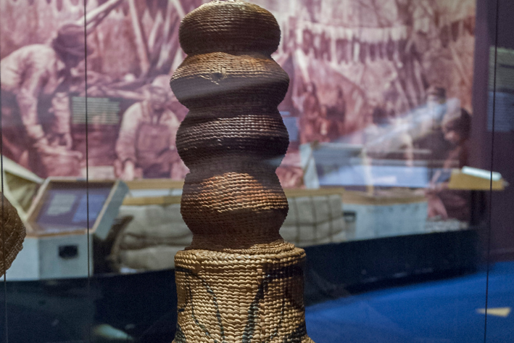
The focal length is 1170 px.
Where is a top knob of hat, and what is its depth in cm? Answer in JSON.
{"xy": [230, 29], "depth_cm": 97.2}
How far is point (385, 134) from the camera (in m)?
0.92
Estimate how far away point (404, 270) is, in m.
0.97
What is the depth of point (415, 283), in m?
0.98
